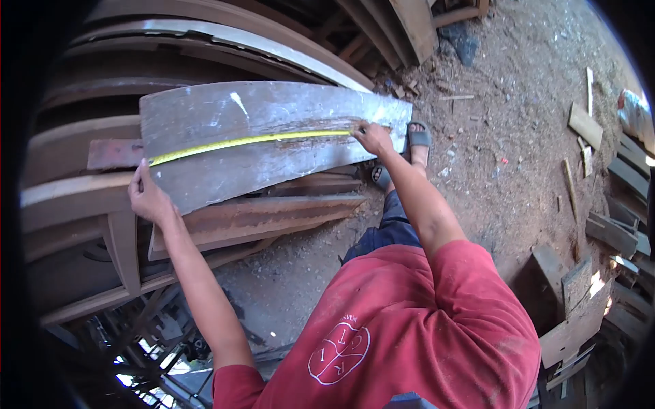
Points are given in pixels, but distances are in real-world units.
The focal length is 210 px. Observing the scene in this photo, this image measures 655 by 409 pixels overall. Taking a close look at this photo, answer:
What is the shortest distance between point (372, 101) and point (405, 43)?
1.072 feet

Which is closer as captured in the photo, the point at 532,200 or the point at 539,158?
the point at 539,158

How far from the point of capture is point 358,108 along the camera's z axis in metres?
0.68

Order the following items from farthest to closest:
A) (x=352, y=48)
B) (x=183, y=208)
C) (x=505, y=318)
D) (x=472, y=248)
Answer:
(x=352, y=48) → (x=183, y=208) → (x=472, y=248) → (x=505, y=318)

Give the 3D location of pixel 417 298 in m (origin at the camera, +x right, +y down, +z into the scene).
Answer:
(0.139, 0.161, 0.353)

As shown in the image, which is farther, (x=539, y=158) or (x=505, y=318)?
(x=539, y=158)

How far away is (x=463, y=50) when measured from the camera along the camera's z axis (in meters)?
0.71

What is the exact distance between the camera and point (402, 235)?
511 mm

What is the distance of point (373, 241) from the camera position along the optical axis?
581 mm

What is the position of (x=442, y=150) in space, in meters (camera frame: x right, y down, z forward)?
(0.553, -0.352, 1.047)

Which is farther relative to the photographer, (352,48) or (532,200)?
(532,200)

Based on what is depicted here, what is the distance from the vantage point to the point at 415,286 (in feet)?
1.30

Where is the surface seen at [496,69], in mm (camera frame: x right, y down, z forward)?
(846, -793, 711)

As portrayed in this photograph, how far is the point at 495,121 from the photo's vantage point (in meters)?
0.86

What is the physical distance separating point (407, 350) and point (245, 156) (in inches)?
19.43

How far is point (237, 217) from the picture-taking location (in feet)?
1.97

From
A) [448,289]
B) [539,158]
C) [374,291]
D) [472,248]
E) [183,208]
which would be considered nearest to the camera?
[448,289]

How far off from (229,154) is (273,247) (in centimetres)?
150.3

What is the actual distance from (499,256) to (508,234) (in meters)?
0.19

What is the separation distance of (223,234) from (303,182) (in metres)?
0.37

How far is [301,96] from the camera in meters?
0.49

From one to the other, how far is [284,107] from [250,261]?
74.57 inches

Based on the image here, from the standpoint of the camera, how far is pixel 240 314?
2.79m
